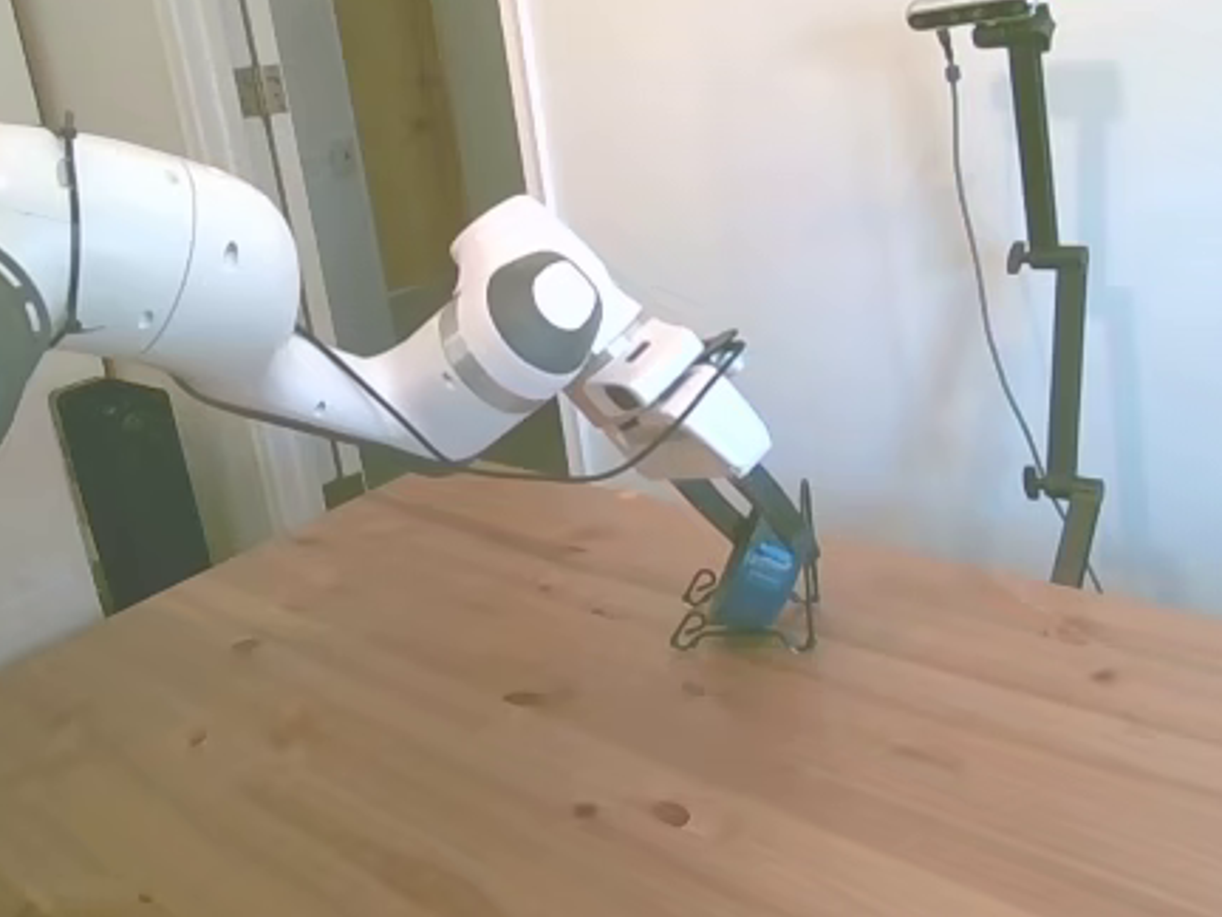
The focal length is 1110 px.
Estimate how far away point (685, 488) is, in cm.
89.6
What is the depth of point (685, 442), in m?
0.797
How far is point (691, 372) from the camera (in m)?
0.776
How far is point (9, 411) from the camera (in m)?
0.444
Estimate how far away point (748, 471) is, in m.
0.797
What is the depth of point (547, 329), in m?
0.715
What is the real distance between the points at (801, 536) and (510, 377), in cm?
25.9
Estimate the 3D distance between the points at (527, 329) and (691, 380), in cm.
12.9
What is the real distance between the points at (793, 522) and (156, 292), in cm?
47.9
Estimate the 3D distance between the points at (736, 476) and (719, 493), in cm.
11.1
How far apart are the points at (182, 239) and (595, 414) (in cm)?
36.3
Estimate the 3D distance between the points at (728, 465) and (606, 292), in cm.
15.6
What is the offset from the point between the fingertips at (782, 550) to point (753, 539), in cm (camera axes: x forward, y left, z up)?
3.7, 1.7, 0.2
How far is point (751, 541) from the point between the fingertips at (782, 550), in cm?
4.1
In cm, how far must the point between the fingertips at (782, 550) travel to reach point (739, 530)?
4.6
